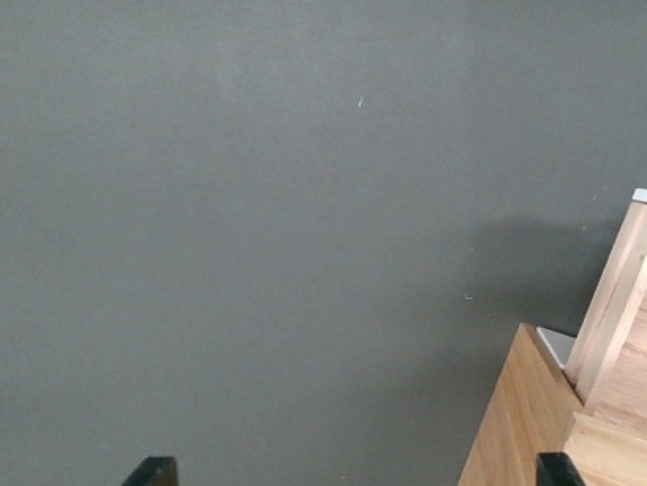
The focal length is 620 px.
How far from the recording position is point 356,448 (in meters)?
0.614

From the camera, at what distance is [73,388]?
64.6 centimetres

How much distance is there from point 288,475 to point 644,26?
0.545 metres

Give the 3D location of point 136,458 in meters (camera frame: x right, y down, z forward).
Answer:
(-0.191, 0.222, 0.650)

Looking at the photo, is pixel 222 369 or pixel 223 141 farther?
pixel 222 369

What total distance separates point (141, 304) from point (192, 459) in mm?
169

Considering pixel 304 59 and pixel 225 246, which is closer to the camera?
pixel 304 59

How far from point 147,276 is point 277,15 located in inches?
10.72

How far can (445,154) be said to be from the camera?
1.808 ft

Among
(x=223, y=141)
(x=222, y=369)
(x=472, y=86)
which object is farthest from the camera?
(x=222, y=369)

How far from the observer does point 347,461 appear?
61.8 centimetres

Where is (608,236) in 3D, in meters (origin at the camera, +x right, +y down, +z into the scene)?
(0.264, -0.006, 0.542)

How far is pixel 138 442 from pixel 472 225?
1.324 feet

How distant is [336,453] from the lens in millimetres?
618

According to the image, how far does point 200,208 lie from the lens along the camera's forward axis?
23.38 inches

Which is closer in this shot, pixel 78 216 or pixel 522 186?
pixel 522 186

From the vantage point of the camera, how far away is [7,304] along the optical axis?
64.0 centimetres

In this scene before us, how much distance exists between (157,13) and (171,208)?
0.567ft

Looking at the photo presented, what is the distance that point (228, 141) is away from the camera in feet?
1.898

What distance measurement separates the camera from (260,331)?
60.7cm

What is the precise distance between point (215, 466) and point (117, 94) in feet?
1.232

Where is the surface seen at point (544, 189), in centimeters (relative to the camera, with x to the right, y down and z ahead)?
(20.2, -4.9, 54.3)

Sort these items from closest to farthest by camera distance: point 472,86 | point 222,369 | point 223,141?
point 472,86 < point 223,141 < point 222,369
